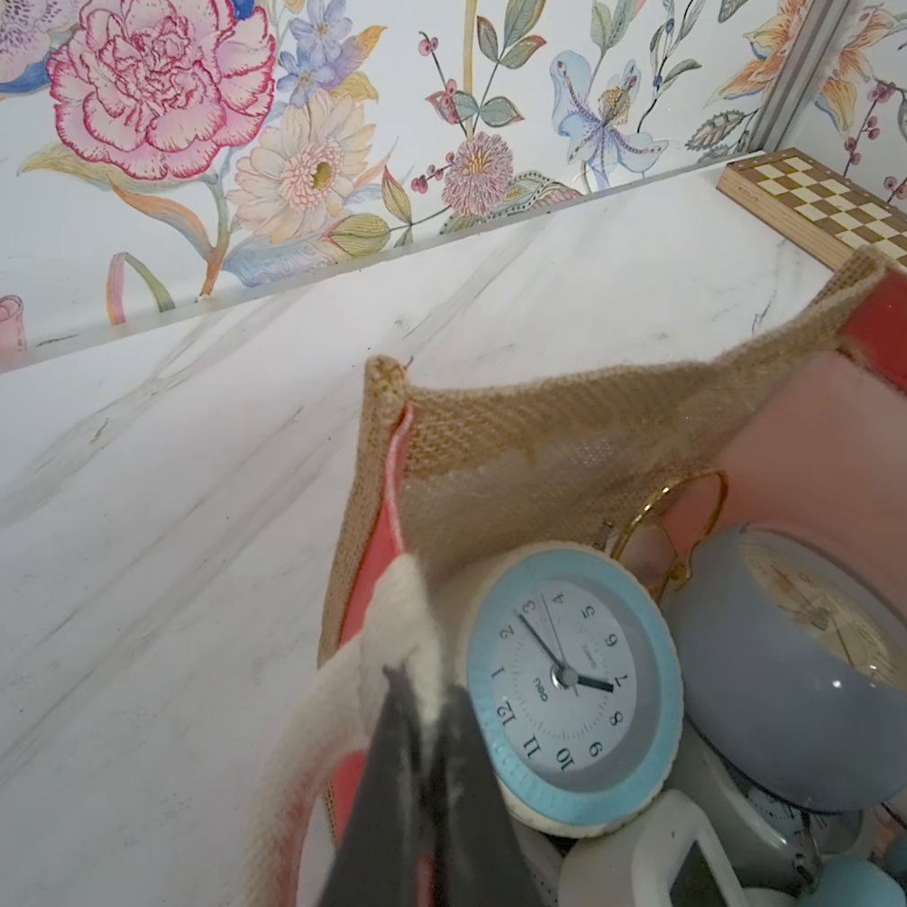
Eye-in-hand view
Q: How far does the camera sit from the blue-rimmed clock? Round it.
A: 0.20 m or so.
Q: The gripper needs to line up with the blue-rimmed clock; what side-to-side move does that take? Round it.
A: Something like 0.04 m to the right.
